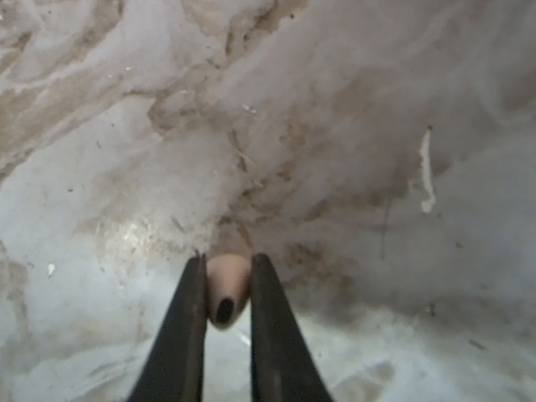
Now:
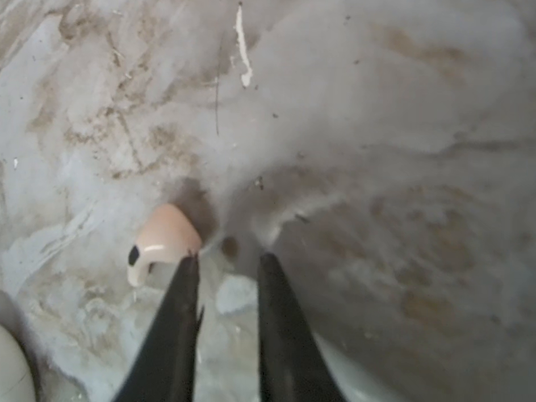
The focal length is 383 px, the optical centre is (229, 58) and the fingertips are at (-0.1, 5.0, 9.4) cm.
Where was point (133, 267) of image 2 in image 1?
out of view
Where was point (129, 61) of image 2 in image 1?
[263, 167]
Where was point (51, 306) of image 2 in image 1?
out of view
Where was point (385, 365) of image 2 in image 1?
out of view
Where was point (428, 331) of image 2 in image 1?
out of view
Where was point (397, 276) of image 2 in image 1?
out of view
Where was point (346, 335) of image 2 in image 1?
out of view
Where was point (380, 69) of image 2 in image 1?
out of view
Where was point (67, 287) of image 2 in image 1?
out of view
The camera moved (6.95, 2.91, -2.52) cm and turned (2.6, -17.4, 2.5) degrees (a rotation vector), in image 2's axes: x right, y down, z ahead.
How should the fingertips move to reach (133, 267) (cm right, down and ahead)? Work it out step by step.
Match in image 1: out of view, so can't triangulate
Depth by eye ≈ 11.0 cm
Right of the camera ≈ -2.8 cm
Down from the camera ≈ 5.6 cm
From the fingertips = (right, down, depth) - fingertips = (-2.8, 5.6, 11.0) - (-0.1, 5.0, 9.4) = (-2.7, 0.6, 1.6) cm
Between the fingers? maybe
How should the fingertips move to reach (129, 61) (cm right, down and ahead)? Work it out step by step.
Match in image 1: (263, 167)
Lens distortion: small
With the camera's turn undone = (263, 167) rotated by (-2.6, 17.4, -2.5) degrees = (395, 191)
Parallax in x = 395 - 129 = 266 px
Pixels from centre = 395 - 229 = 166 px
Depth = (focal length · move right - pixels from centre · move ahead) / parallax = (383 · 6.95 - 166 · (-2.52)) / 266 = (2661.85 - (-418.32)) / 266 = 3080.17 / 266 = 11.6 cm
Right of the camera = (x - centre x) · depth / focal length = (129 - 229) · 11.6 / 383 = -3.0 cm
Down from the camera = (y - centre y) · depth / focal length = (61 - 58) · 11.6 / 383 = 0.1 cm
From the fingertips = (right, down, depth) - fingertips = (-3.0, 0.1, 11.6) - (-0.1, 5.0, 9.4) = (-2.9, -4.9, 2.2) cm
Between the fingers? no
